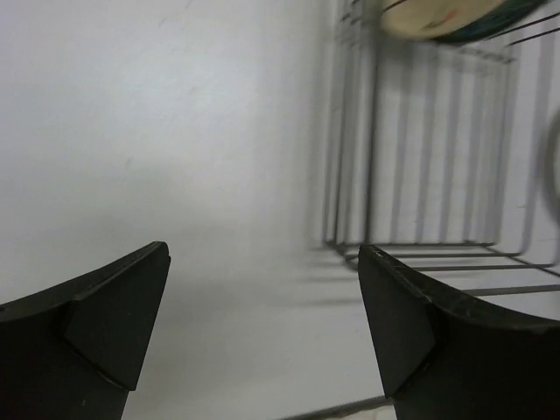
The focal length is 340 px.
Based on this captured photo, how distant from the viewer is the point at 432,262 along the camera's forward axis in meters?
0.368

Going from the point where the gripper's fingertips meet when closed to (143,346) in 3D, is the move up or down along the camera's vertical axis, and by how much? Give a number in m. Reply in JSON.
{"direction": "down", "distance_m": 0.032}

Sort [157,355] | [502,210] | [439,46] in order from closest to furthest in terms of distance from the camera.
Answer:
[157,355]
[439,46]
[502,210]

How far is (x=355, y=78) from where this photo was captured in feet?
1.041

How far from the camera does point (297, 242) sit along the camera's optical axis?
1.024 ft

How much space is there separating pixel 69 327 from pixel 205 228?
20.5cm

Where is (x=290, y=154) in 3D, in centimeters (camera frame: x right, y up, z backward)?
(1.5, 5.2, -30.3)

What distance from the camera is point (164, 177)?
0.882 feet

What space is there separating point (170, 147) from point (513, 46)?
391mm

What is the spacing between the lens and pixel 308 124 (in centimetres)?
30.6

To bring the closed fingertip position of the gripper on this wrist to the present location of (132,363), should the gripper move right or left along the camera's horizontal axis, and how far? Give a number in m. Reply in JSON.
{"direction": "left", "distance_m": 0.042}

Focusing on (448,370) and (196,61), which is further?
(196,61)

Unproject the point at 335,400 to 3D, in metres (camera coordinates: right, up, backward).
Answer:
(0.062, -0.187, -0.342)

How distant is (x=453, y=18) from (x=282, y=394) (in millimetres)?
345

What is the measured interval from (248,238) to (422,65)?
24.5cm

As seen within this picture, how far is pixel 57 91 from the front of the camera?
240 millimetres

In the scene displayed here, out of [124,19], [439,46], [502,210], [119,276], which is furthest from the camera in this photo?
[502,210]

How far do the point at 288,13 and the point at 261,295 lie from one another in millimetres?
245

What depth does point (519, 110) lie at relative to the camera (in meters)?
0.392

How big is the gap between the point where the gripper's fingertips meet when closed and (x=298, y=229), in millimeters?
165

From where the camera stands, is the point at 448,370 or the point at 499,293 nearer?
the point at 448,370

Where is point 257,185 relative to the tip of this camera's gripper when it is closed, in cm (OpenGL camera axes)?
(-0.8, 4.1, -14.6)

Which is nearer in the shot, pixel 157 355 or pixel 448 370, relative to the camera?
pixel 448 370

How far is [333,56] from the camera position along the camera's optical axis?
30.8cm

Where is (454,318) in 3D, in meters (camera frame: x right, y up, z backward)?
(0.037, -0.022, -0.070)

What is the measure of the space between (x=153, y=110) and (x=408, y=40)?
0.824ft

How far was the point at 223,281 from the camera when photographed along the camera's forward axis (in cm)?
29.2
